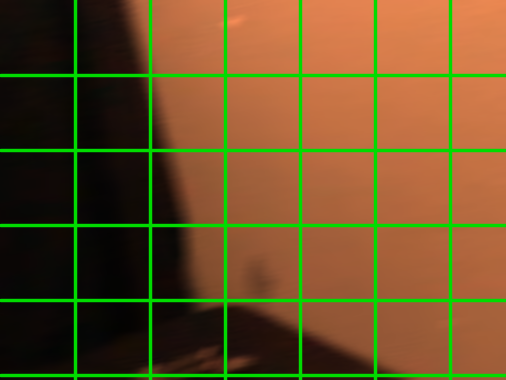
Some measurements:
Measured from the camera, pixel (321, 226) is 71.4 cm away.
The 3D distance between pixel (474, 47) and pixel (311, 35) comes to 20.0 cm.
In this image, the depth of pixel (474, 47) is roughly 48.7 cm.
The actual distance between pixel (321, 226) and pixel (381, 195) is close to 11.5 cm.
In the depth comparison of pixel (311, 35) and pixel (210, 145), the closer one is pixel (311, 35).
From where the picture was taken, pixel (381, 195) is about 61.5 cm away.
